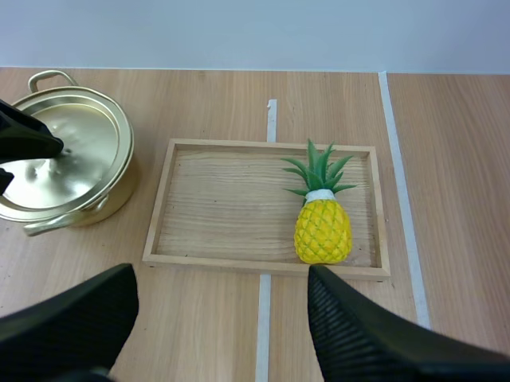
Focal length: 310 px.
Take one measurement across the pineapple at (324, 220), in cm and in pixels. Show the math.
True span ≈ 12.2 cm
Edge pixels: (315, 147), (330, 262)
Apparent span = sqrt((330 - 315)^2 + (262 - 147)^2) = 116 px
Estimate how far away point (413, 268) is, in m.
0.339
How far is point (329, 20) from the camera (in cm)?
39.4
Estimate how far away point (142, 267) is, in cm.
35.1
